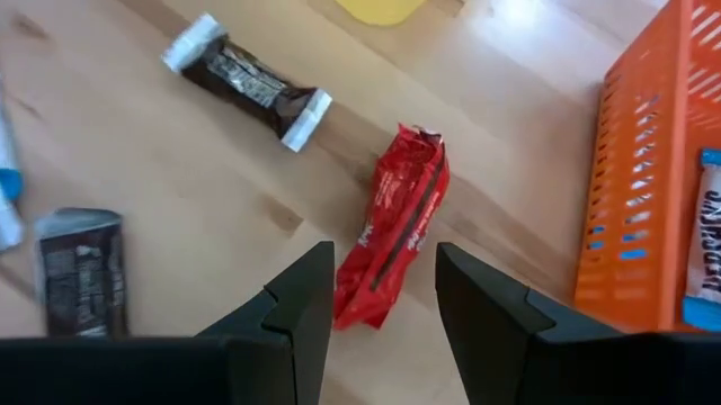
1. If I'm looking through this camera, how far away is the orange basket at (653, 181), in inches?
5 in
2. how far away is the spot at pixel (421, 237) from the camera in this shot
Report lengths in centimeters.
14 cm
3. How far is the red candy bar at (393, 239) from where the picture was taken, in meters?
0.14 m
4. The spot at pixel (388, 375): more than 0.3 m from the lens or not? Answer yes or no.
no
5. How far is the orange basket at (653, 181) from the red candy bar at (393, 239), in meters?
0.09 m
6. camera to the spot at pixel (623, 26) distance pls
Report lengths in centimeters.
20 cm
